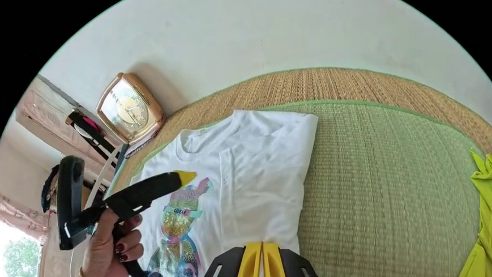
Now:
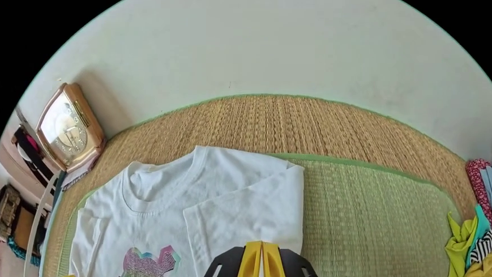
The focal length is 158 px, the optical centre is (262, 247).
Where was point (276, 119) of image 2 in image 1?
[299, 83]
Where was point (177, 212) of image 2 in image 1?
[216, 155]
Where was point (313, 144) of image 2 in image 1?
[329, 94]
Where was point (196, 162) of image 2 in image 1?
[234, 122]
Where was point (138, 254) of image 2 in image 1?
[183, 188]
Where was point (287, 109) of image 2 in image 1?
[310, 76]
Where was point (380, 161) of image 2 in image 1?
[393, 104]
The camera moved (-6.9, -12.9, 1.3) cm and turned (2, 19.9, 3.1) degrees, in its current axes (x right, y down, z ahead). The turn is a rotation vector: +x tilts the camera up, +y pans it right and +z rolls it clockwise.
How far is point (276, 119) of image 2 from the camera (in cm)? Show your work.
In image 1: (299, 83)
Lens distortion: too large to triangulate
Depth ≈ 30.8 cm
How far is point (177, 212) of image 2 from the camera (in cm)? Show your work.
In image 1: (216, 155)
Lens distortion: too large to triangulate
Depth ≈ 25.4 cm
